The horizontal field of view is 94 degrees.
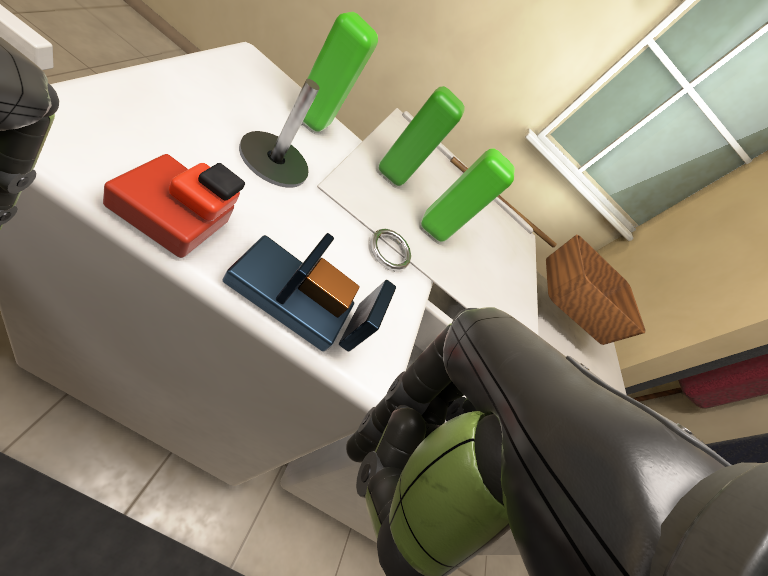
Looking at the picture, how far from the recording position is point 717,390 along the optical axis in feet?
5.57

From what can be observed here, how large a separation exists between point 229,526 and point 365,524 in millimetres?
457

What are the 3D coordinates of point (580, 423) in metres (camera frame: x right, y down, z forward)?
(0.040, 0.028, 0.073)

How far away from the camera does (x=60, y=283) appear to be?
2.124ft

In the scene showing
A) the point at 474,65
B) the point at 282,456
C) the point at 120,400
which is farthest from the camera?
the point at 474,65

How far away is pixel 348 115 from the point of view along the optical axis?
219.7 cm

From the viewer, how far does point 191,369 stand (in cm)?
71.5

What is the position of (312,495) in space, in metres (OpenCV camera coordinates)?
(-0.249, 0.722, 1.240)

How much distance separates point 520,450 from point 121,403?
47.95 inches

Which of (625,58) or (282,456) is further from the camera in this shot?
(625,58)

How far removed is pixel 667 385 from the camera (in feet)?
6.91

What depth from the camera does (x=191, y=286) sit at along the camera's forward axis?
540mm

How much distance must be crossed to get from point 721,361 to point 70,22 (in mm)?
3546

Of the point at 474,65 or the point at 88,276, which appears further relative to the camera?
the point at 474,65

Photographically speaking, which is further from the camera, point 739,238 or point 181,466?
point 739,238

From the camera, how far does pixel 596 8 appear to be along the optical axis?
1.58m

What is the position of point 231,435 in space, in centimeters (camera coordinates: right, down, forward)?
(-38.1, 36.9, 89.1)

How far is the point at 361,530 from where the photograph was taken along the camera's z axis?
1.34 m

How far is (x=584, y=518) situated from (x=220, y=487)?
4.718 feet

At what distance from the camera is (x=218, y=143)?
70.2 cm

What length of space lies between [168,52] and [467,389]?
283.4cm

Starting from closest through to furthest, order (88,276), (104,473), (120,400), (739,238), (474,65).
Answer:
1. (88,276)
2. (120,400)
3. (104,473)
4. (739,238)
5. (474,65)

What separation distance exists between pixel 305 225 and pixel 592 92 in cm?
177.8
